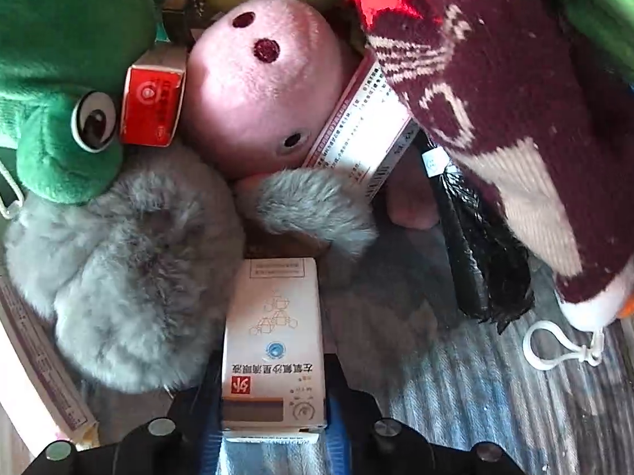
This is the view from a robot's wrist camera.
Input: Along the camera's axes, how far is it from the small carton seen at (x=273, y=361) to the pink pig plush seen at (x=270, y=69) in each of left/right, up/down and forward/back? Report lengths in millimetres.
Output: 1 mm left / 84 mm up / 18 mm back
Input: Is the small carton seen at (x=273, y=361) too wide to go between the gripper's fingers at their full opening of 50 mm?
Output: No
